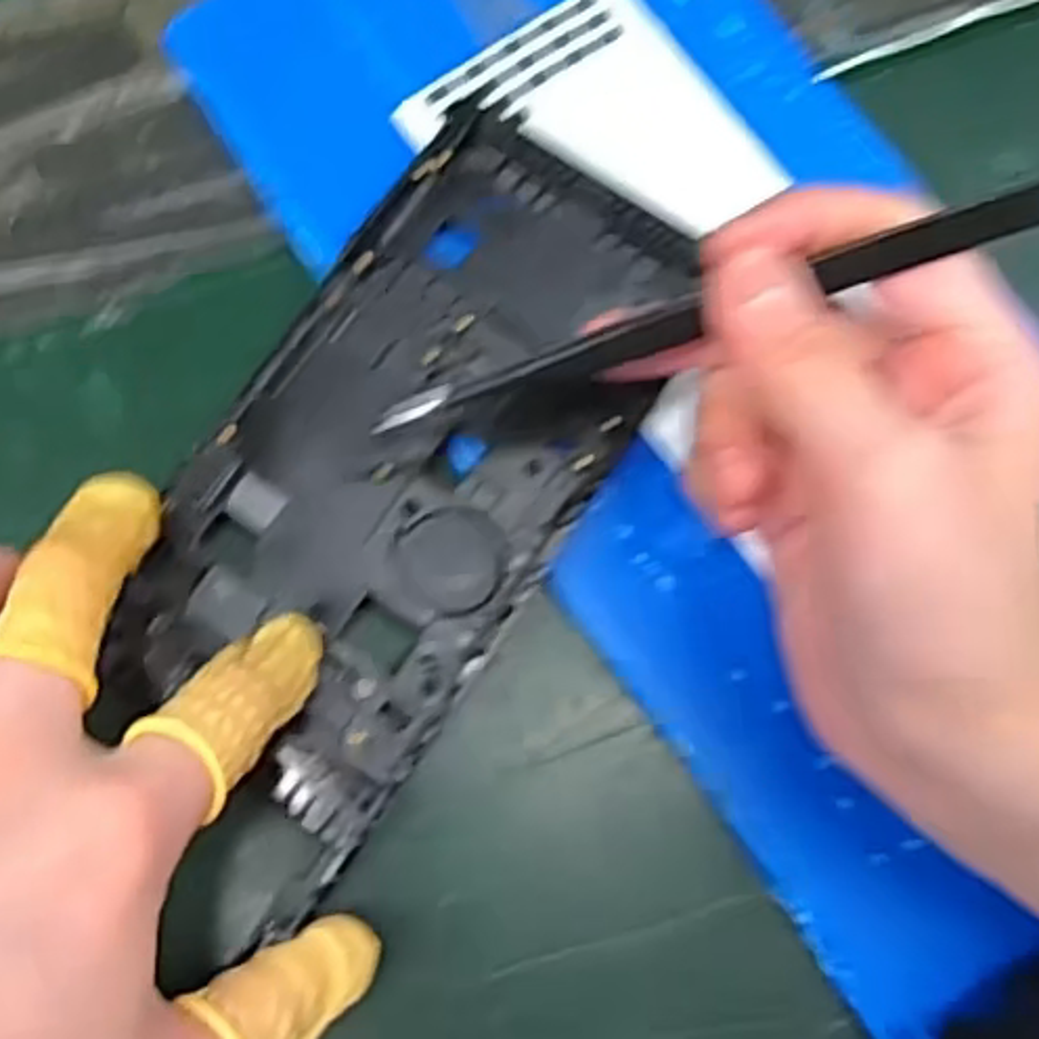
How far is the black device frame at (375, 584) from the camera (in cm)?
25.9
